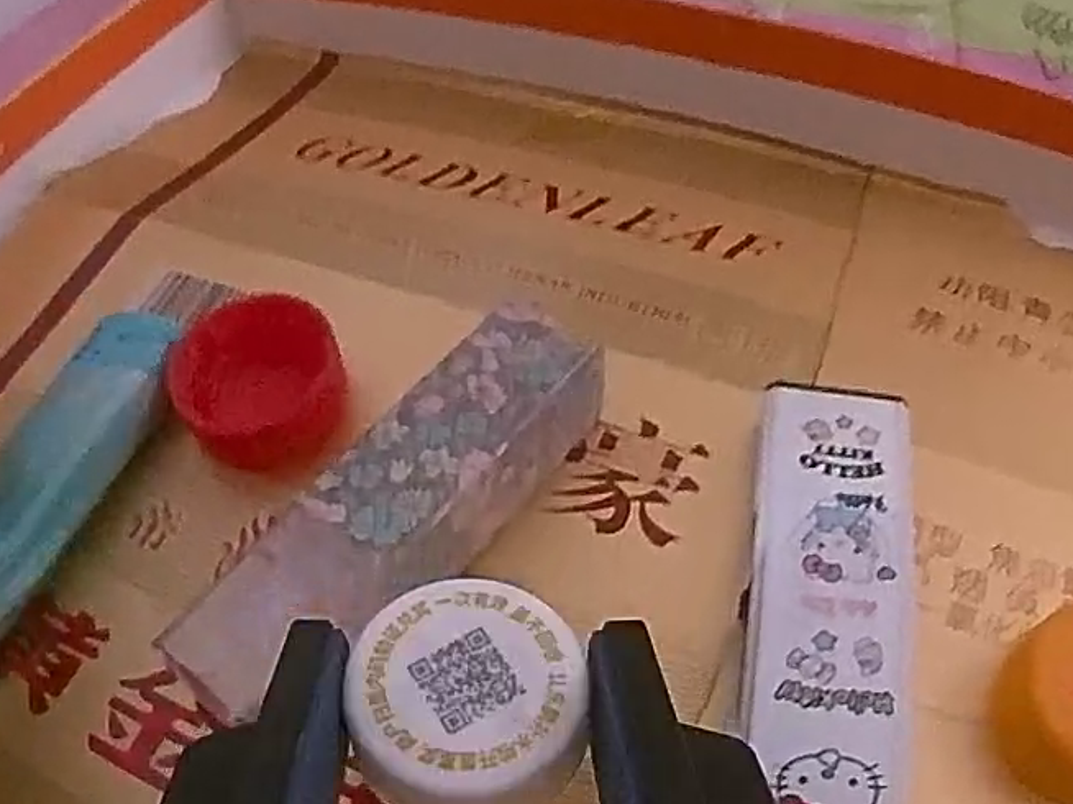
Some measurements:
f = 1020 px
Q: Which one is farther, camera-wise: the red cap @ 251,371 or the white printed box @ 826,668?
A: Between the red cap @ 251,371 and the white printed box @ 826,668, the more distant from the lens is the red cap.
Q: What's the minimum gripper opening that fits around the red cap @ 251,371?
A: Width-wise, the red cap @ 251,371 comes in at 30 mm.
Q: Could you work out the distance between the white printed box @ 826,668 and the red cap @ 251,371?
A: Measured in 3D, the distance from the white printed box @ 826,668 to the red cap @ 251,371 is 108 mm.
